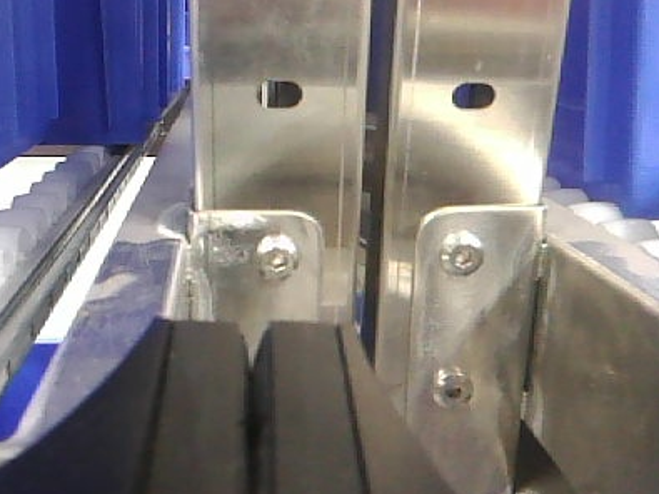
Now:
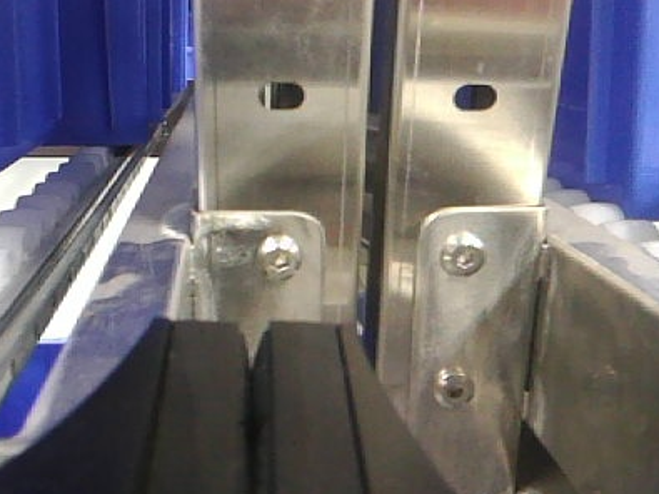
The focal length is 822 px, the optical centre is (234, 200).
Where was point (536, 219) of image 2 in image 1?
[534, 218]
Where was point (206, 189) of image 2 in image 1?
[203, 188]
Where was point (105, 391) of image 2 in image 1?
on the gripper
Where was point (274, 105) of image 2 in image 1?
[271, 104]
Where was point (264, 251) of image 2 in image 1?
[261, 250]
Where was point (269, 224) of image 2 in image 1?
[266, 223]
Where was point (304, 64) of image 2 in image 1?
[302, 62]
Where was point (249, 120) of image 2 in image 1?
[246, 119]
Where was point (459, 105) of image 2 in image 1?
[458, 104]
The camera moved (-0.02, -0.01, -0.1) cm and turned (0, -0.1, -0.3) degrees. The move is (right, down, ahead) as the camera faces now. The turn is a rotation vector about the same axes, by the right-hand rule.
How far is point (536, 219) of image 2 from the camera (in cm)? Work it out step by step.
Same point in image 1: (534, 218)
Lens distortion: small
Corrected for the turn = (534, 218) rotated by (0, 0.1, 0.3) degrees = (536, 220)
Disparity in y = 220 - 219 = 1 px, too small to triangulate
Depth by eye ≈ 24.1 cm
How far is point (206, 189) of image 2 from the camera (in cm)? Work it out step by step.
Same point in image 1: (203, 188)
Lens distortion: small
Corrected for the turn = (203, 188) rotated by (0, 0.1, 0.3) degrees = (204, 188)
Disparity in x = 204 - 206 = -2 px, too small to triangulate
Depth by eye ≈ 23.1 cm
